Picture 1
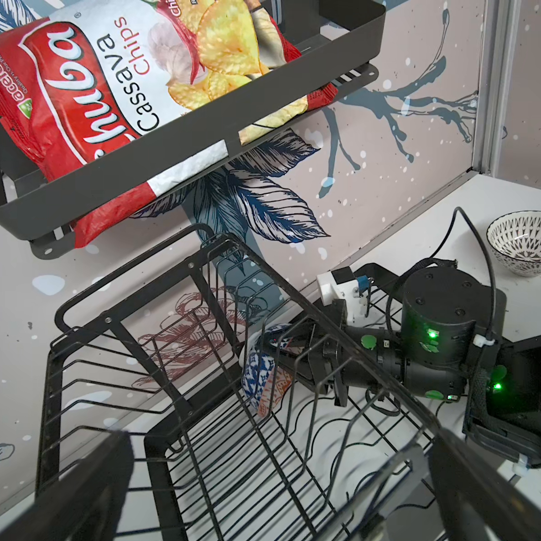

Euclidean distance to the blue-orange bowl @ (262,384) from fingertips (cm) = 27.7
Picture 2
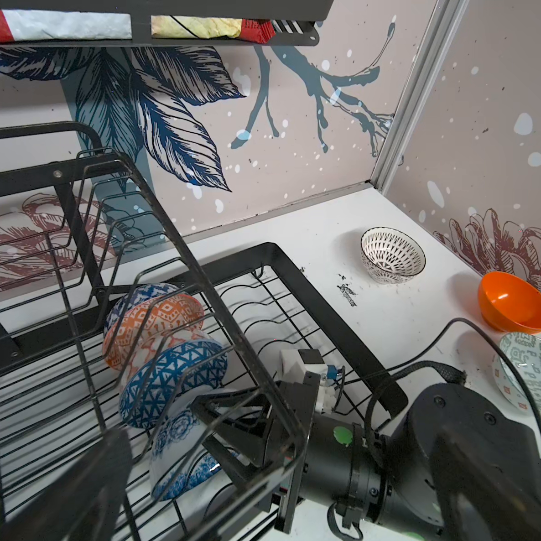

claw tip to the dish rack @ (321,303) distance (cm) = 34.7
